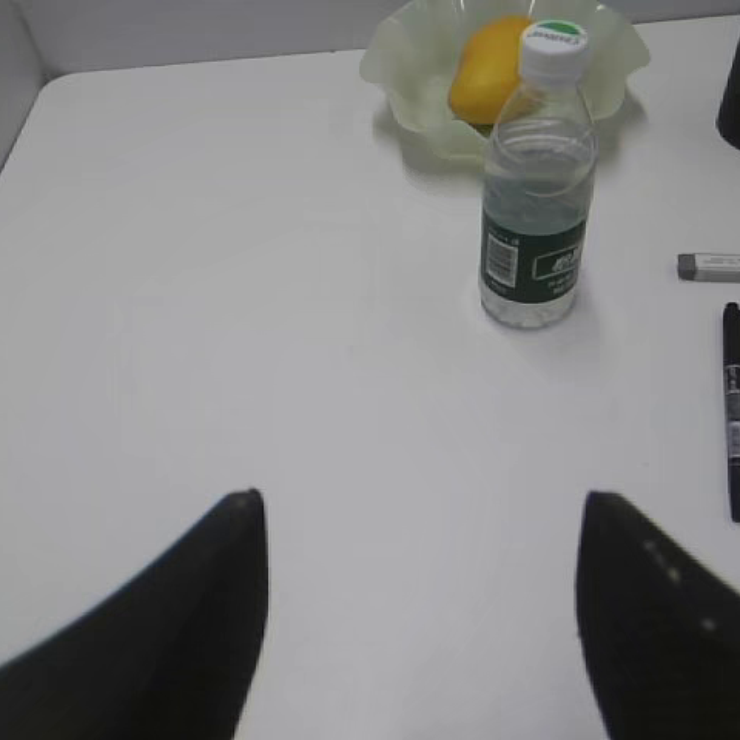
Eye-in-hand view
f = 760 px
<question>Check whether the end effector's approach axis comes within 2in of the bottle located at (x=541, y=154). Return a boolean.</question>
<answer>false</answer>
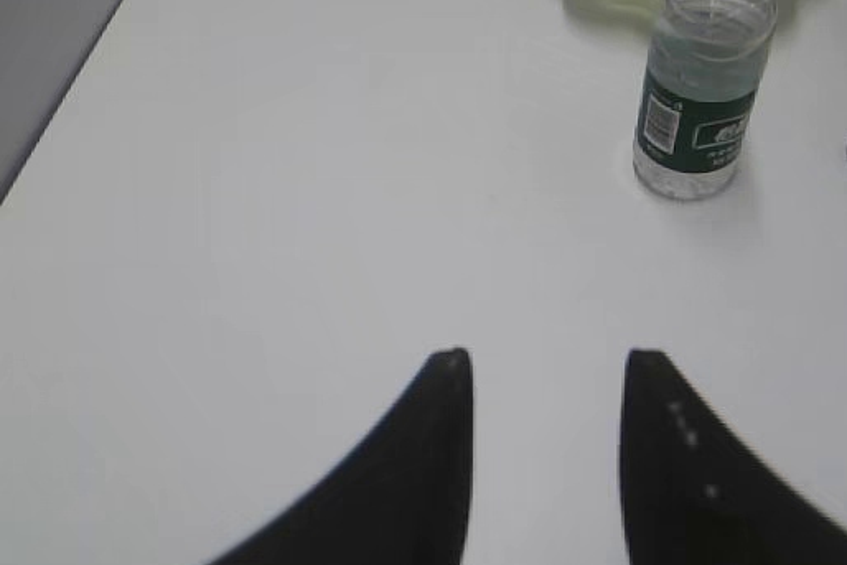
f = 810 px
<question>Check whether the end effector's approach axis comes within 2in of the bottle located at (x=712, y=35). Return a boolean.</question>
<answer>false</answer>
